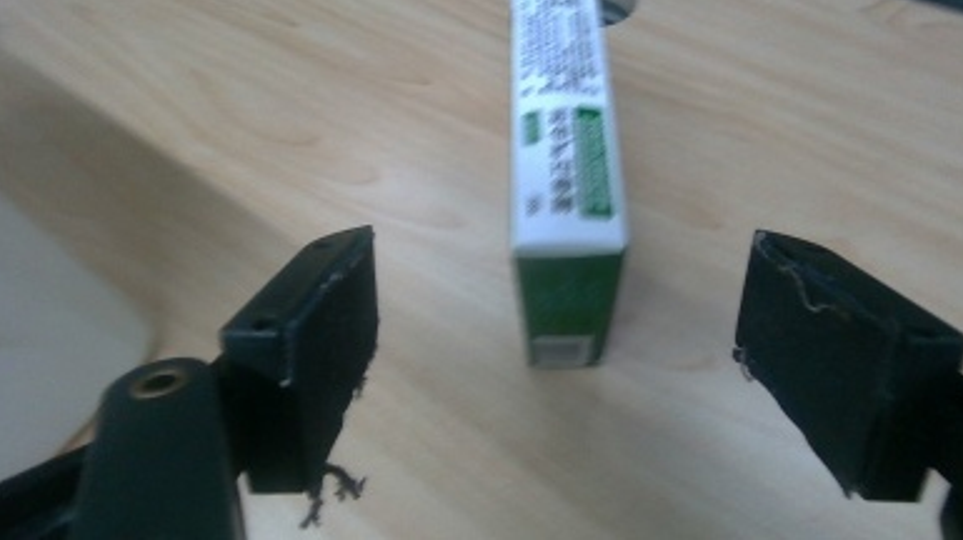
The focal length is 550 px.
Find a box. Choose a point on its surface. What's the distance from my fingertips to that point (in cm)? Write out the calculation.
Where the fingertips would meet: pixel (547, 271), depth ≈ 11.2 cm
Box: pixel (569, 203), depth ≈ 13.4 cm
Forward = object depth - fingertip depth = 13.4 - 11.2 = 2.2 cm
Right of the fingertips ≈ 0.7 cm
Down from the fingertips ≈ -1.5 cm
Total distance = √(forward² + right² + down²) = √(2.2² + 0.7² + (-1.5)²) = 2.8 cm
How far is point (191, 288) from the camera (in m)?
0.23
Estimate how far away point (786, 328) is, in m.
0.09
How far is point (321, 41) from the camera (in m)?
0.31
